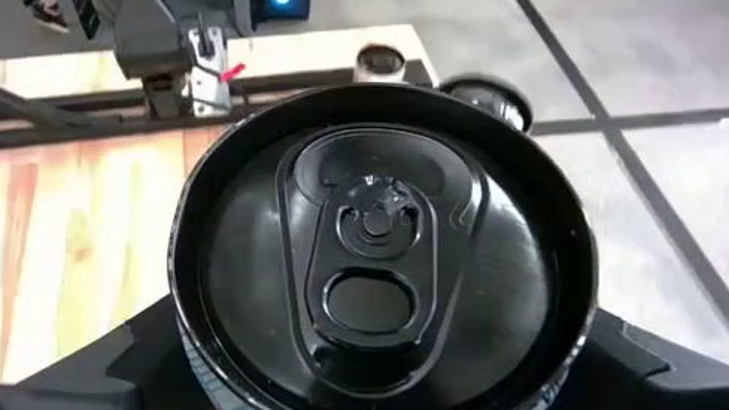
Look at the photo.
The surface at (582, 57) — depth? I need it in metres. Number only.
2.22

Need to know the nearer one: the surface at (483, 39) or the surface at (439, 394).
surface at (439, 394)

Tell me which of the surface at (728, 6) and the surface at (559, 348) is more distant from the lens.
surface at (728, 6)

Depth order question: does the surface at (500, 9) come after the surface at (26, 26) going away from the camera?
Yes

Determine the distance from the surface at (439, 394) to the surface at (728, 6). I need it in metres. Number only.
3.24

